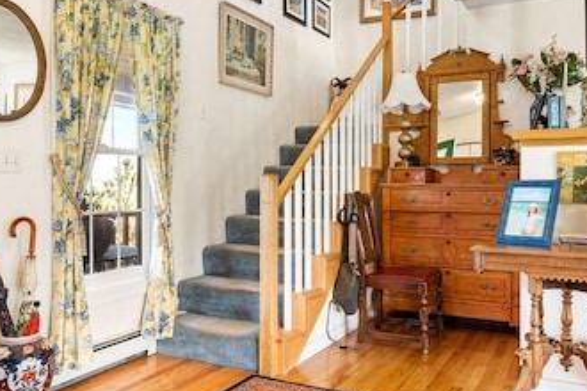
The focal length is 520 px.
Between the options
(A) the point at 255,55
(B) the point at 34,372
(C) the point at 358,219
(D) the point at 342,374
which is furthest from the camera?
(A) the point at 255,55

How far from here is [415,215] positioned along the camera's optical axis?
3.96 metres

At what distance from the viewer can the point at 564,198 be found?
8.75 ft

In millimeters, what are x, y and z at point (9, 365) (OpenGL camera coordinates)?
(-1225, -733, -2348)

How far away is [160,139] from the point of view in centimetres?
329

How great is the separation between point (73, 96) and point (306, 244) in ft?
5.17

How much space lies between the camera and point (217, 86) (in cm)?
398

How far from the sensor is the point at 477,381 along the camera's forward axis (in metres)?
2.90

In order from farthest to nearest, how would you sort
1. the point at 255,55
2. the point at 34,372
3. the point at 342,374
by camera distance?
the point at 255,55 > the point at 342,374 > the point at 34,372

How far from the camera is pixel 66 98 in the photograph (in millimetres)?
2743

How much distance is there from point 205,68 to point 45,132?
139cm

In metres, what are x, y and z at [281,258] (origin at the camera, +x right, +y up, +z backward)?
(-0.07, -0.40, -3.37)

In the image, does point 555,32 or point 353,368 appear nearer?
point 353,368

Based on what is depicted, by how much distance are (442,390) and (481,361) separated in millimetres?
575

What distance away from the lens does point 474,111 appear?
4322 millimetres

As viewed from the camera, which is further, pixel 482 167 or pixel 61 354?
pixel 482 167

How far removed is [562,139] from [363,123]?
1716 mm

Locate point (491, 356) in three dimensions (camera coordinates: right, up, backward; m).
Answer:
(1.27, -1.02, -3.32)

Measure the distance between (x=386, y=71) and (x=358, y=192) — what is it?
52.1 inches

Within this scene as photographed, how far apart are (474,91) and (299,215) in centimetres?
209

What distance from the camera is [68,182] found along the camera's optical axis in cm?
279

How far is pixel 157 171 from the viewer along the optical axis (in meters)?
3.29

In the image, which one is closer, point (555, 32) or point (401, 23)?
point (555, 32)
